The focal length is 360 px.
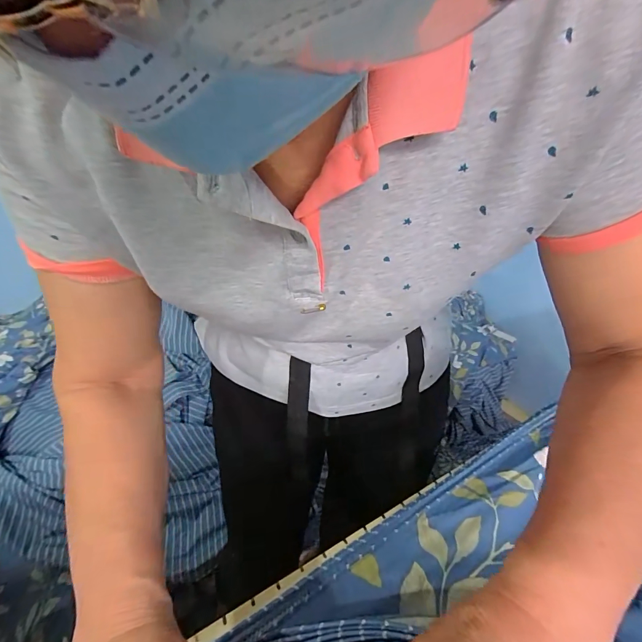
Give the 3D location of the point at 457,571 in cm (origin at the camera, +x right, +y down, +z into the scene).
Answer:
(12.6, 23.3, 33.1)

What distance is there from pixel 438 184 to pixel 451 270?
60 millimetres

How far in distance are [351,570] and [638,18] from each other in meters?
0.420

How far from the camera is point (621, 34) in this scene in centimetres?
15.7

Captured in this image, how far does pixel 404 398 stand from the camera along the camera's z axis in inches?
17.37

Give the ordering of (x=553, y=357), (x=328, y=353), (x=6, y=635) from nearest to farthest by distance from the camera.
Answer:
(x=328, y=353) < (x=6, y=635) < (x=553, y=357)

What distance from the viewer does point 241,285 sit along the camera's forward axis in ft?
0.834

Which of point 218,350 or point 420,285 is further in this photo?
point 218,350

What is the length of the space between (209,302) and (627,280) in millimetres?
286

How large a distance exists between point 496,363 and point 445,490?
103.7 centimetres

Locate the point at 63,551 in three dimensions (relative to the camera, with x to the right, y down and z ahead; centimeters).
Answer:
(-54.4, 48.7, 75.3)

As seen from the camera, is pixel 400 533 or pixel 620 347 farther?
pixel 400 533

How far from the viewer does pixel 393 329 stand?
0.942ft

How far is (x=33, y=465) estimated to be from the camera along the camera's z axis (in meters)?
0.775

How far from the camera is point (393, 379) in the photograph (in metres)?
0.412

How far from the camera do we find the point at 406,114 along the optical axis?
0.168m

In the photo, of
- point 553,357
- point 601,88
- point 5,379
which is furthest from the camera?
point 553,357

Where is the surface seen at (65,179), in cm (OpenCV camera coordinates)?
(-15.3, -8.4, 21.3)

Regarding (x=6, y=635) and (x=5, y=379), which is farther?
(x=5, y=379)

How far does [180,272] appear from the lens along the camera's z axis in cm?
24.5

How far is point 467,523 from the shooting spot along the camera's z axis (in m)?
0.362

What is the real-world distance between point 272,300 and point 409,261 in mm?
98
